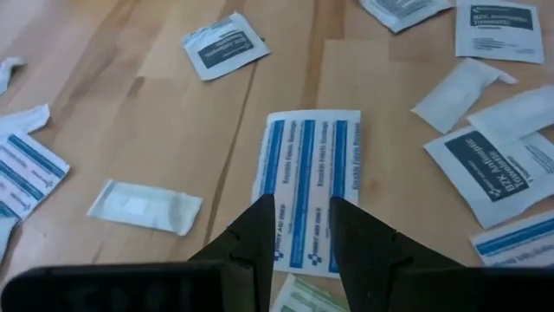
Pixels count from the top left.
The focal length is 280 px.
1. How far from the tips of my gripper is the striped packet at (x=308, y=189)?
Approximately 3.6 centimeters.
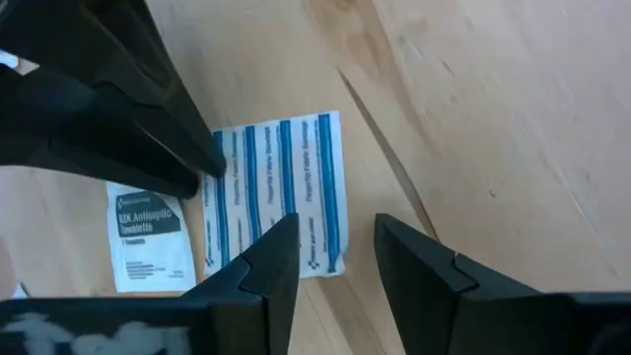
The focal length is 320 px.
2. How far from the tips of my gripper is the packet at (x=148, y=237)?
Approximately 9.5 centimeters.
